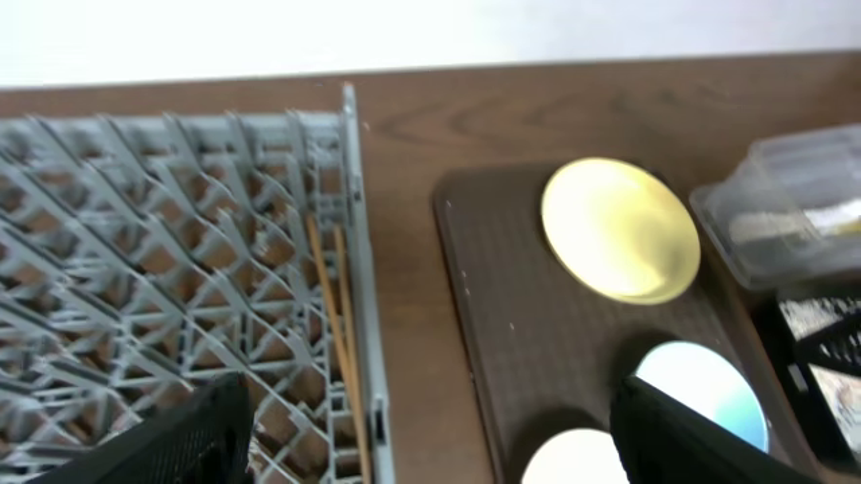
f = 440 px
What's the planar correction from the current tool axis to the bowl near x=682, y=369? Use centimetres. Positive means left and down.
-23.4, 21.4

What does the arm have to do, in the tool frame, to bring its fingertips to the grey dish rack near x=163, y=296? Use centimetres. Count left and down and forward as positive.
23.7, 13.7, 24.9

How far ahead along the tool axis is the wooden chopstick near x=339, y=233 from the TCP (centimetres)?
33.2

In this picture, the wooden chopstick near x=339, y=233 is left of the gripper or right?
left

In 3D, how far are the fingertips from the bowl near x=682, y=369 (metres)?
0.399

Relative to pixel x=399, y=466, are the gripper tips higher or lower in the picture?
Higher.

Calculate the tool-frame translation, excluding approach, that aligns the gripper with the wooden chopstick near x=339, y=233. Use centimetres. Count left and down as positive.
9.6, 11.5

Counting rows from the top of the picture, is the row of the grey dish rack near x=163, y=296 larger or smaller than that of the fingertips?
Smaller.

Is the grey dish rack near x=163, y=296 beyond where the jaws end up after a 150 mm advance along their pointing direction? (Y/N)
Y.

